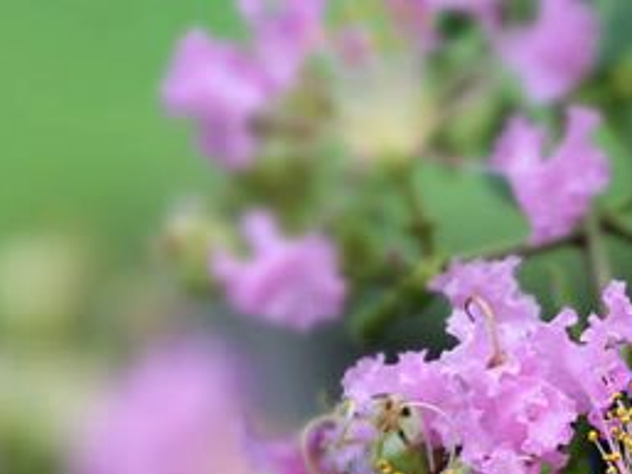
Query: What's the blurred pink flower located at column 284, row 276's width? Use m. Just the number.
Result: 0.015
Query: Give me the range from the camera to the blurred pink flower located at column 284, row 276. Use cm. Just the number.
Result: 40.6
